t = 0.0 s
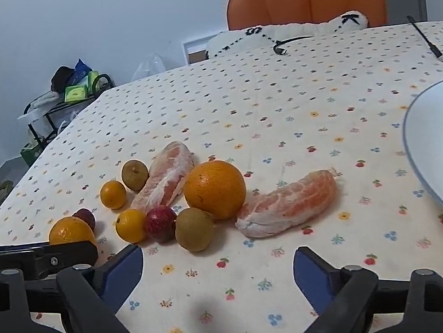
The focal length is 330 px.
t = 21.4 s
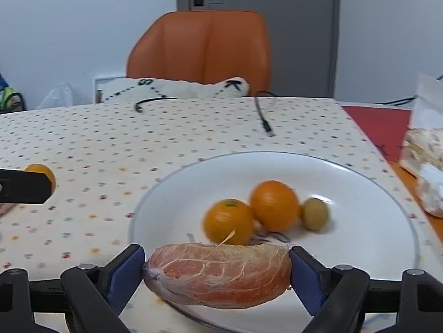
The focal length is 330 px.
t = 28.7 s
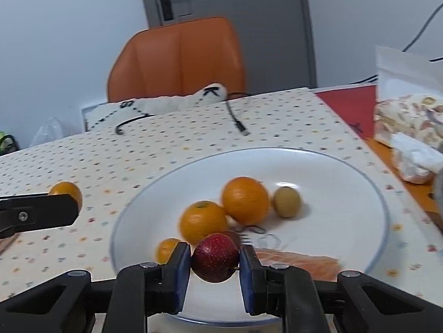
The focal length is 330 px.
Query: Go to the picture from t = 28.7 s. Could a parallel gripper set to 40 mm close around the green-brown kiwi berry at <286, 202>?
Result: Yep.
